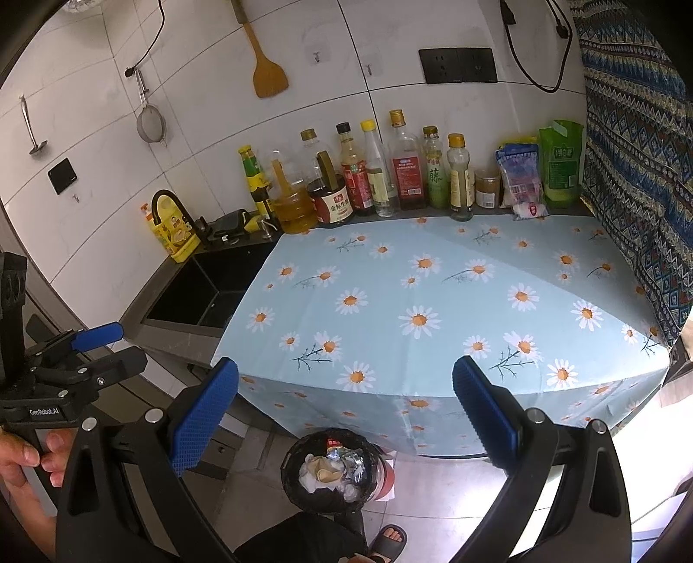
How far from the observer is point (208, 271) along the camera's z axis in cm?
89.9

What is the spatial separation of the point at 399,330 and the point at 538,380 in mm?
230

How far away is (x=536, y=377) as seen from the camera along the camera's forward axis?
0.908 feet

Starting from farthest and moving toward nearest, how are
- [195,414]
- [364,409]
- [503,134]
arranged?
[503,134]
[364,409]
[195,414]

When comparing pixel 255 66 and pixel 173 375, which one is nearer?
pixel 255 66

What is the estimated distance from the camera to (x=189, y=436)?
0.069 meters

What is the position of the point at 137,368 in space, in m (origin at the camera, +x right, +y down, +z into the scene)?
(-0.135, 0.053, 0.129)

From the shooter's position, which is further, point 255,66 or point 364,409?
point 255,66

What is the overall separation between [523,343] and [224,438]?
4.222 feet

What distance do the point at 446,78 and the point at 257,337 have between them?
2.247 ft

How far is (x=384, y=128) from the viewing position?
556 mm

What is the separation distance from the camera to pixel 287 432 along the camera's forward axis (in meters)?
1.146

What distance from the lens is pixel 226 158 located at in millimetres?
703

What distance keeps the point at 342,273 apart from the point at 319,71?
492 millimetres

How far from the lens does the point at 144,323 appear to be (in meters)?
0.648

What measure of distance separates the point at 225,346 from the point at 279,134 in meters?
0.550

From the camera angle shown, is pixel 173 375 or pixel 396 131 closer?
pixel 396 131

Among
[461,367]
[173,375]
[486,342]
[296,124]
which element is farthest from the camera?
[173,375]

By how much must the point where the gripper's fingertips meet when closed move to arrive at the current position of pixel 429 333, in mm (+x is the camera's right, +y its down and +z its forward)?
(129, 34, 257)

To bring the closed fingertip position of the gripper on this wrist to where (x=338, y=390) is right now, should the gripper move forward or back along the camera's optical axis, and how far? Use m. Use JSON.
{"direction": "forward", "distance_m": 0.236}

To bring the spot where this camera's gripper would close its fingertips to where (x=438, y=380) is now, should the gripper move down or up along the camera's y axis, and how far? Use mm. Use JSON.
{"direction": "down", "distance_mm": 89}

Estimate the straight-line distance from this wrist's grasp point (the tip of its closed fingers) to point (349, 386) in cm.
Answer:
25.6

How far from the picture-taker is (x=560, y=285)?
357 mm

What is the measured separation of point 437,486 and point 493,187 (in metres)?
1.102

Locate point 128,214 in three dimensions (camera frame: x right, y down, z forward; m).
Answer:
(-0.735, -0.250, 0.662)

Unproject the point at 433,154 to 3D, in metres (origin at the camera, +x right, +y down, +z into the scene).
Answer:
(0.206, -0.304, 0.532)

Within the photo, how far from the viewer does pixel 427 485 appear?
0.838 metres
